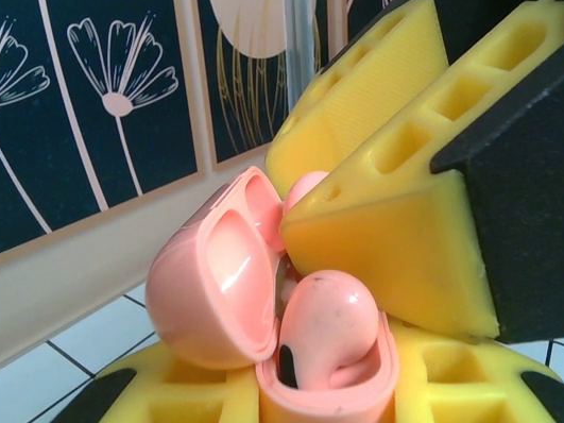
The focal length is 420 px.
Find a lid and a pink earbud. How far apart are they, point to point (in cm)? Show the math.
Lid: at (211, 276), depth ~ 5.7 cm
Pink earbud: at (329, 324), depth ~ 6.2 cm
Offset in the image plane ~ 1.8 cm
Depth offset = 6.2 - 5.7 = 0.5 cm
Total distance = sqrt(offset in the image plane**2 + depth offset**2) = sqrt(1.8**2 + 0.5**2) = 1.9 cm
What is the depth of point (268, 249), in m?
0.08
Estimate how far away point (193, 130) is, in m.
0.67
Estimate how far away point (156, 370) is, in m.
0.06
